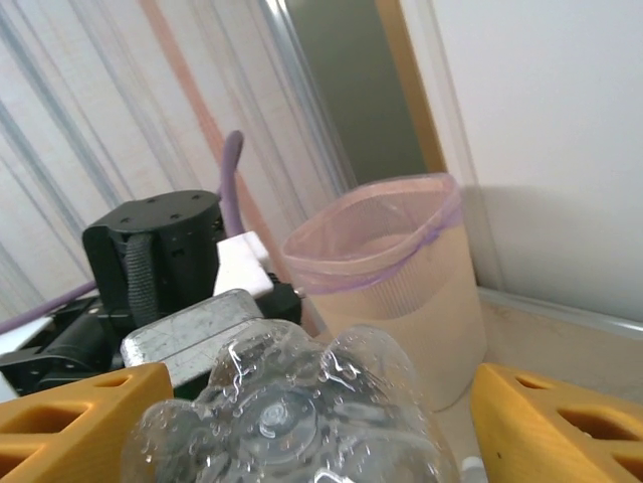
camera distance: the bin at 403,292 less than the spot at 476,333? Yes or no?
yes

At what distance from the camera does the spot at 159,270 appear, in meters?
approx. 0.188m

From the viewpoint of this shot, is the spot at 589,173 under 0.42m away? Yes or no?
no

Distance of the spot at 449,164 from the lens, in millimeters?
approx. 813mm

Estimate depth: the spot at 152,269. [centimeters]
approx. 18.5cm

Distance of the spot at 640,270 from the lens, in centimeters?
approx. 62.6cm

